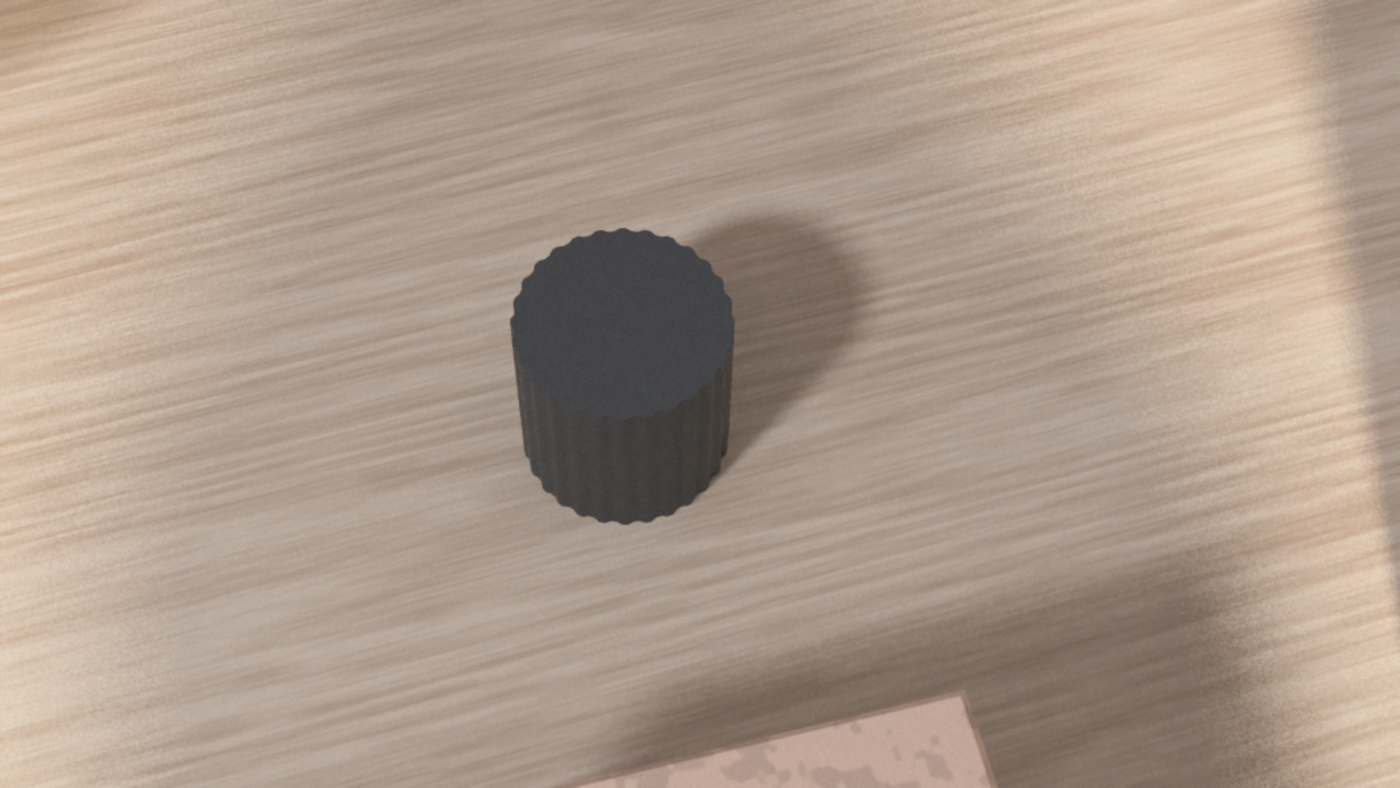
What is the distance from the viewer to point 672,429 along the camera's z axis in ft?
0.87

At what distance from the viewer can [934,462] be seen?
289mm

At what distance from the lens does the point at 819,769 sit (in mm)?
207

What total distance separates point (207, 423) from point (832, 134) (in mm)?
95

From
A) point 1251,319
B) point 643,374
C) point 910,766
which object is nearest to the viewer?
point 910,766

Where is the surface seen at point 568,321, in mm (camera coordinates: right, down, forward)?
(-16, -9, 266)

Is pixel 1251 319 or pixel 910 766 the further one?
pixel 1251 319

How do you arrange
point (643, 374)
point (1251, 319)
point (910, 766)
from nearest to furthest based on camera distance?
point (910, 766), point (643, 374), point (1251, 319)

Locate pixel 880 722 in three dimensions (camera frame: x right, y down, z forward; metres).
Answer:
(0.017, 0.031, 0.210)

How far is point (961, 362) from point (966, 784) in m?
0.10

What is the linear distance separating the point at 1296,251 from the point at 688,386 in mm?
96

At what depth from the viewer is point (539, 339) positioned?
26.5cm

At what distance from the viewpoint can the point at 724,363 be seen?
263 mm

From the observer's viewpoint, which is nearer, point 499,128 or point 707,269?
point 707,269

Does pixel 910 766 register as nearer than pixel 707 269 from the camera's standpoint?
Yes

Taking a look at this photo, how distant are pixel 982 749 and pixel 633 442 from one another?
0.234ft

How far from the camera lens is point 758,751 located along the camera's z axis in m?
0.21

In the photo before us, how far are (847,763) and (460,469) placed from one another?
0.09 meters

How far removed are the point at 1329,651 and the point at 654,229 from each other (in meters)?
0.10

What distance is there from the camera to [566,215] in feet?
1.01

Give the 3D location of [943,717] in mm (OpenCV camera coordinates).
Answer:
(23, 31, 210)

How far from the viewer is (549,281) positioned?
0.881 ft

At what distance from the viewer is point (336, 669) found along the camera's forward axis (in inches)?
10.76
